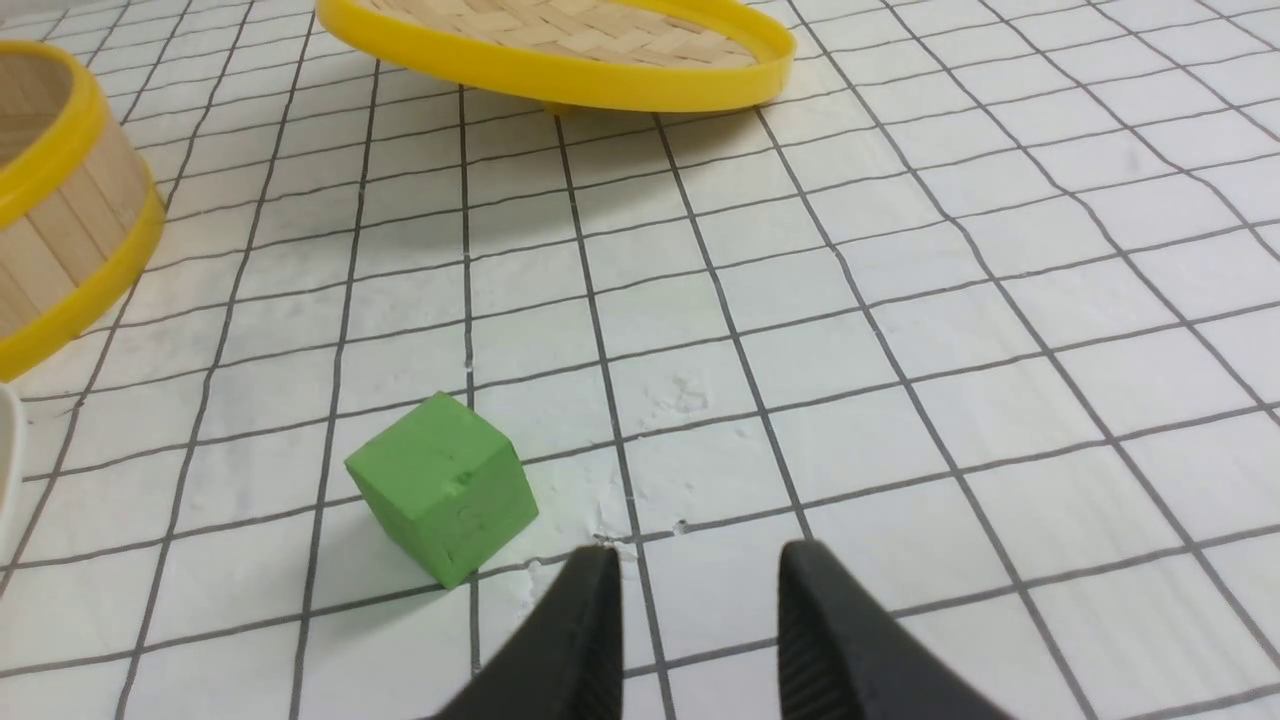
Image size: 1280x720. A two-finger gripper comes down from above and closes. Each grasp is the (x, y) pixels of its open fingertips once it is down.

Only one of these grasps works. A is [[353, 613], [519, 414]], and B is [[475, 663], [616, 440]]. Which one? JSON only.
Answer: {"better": "A", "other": "slips"}

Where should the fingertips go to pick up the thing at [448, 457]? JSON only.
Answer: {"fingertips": [[363, 559], [524, 454]]}

